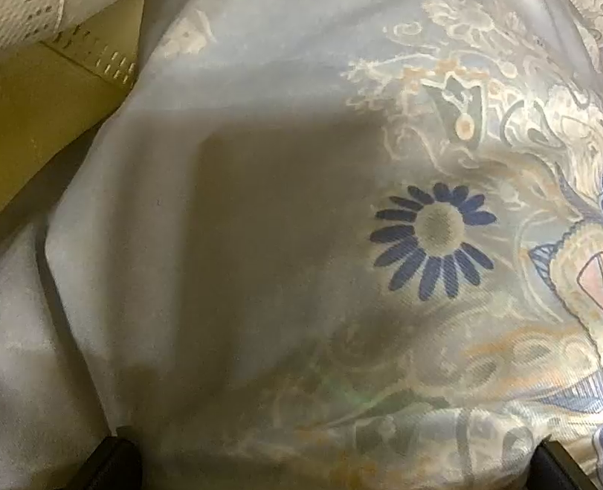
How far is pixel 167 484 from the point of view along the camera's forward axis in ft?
0.283

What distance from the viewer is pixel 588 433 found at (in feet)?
0.313

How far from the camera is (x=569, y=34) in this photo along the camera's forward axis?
0.890 ft

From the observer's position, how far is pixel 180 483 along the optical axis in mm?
86

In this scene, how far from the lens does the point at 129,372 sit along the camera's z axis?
0.310 feet

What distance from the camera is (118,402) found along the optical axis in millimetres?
93

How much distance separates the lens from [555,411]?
0.093 meters

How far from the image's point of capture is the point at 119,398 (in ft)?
0.304
